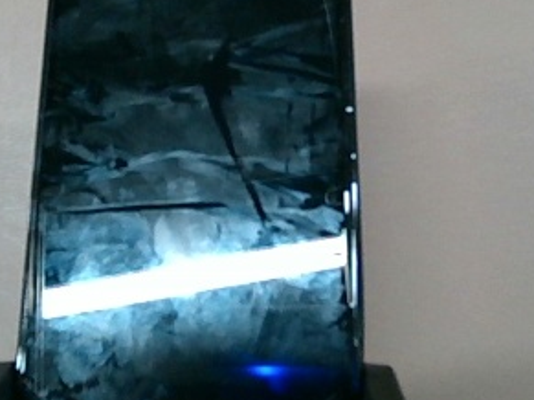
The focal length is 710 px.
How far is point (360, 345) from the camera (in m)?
0.140
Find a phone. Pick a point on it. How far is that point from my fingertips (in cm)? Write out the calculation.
Where the fingertips would meet: at (192, 395), depth ≈ 16.4 cm
Phone: at (191, 331), depth ≈ 14.1 cm
Forward = object depth - fingertip depth = 14.1 - 16.4 = -2.3 cm
Right of the fingertips ≈ 0.1 cm
Down from the fingertips ≈ -2.1 cm
Total distance = sqrt(forward^2 + right^2 + down^2) = sqrt((-2.3)^2 + 0.1^2 + (-2.1)^2) = 3.1 cm
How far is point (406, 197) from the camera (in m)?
0.285
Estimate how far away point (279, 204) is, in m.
0.147
